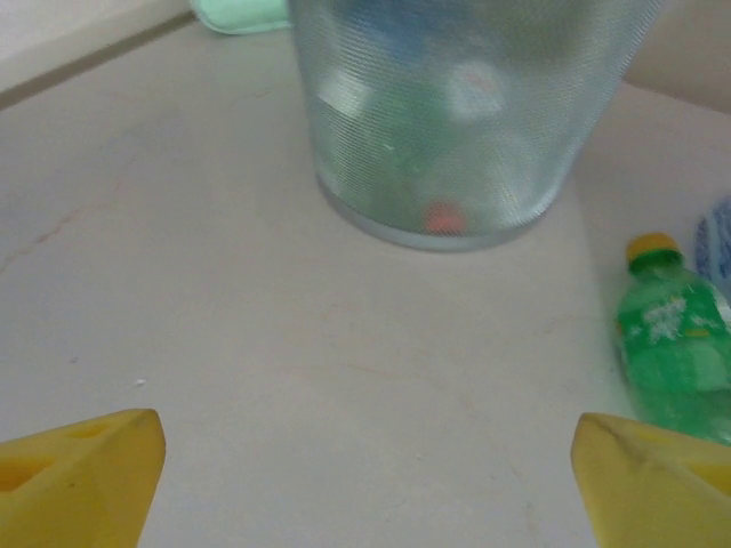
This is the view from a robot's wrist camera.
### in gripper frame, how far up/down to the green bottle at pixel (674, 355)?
down 0.066 m

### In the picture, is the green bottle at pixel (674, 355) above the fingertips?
yep

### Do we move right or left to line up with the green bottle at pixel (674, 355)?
right

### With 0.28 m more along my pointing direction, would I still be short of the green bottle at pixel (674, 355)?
nope

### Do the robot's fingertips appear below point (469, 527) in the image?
nope

